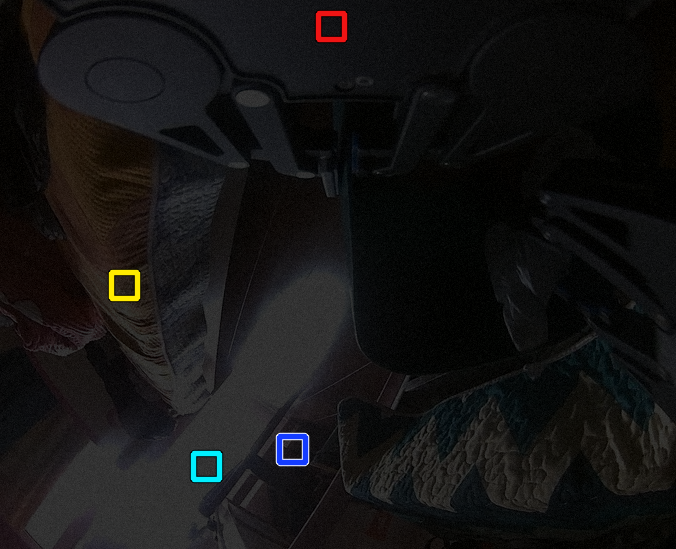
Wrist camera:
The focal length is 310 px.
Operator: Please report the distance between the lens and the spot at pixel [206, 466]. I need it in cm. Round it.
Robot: About 129 centimeters.
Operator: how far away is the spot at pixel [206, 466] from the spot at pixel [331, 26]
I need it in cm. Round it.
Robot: Close to 183 centimeters.
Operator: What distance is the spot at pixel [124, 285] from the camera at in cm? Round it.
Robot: That's 31 centimeters.
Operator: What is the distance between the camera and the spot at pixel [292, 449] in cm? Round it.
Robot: It's roughly 154 centimeters from the lens.
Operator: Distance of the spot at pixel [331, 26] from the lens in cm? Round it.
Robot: Maybe 4 centimeters.
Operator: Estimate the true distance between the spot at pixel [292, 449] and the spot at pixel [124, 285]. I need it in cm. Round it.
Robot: The distance is about 161 centimeters.
